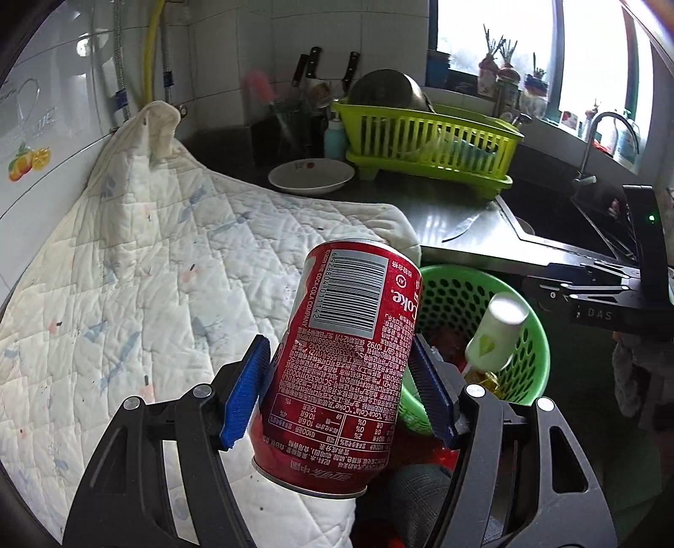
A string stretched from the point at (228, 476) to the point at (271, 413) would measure 6.2 inches.
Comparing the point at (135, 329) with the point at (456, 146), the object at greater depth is the point at (456, 146).
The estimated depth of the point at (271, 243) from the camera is 14.9 inches.
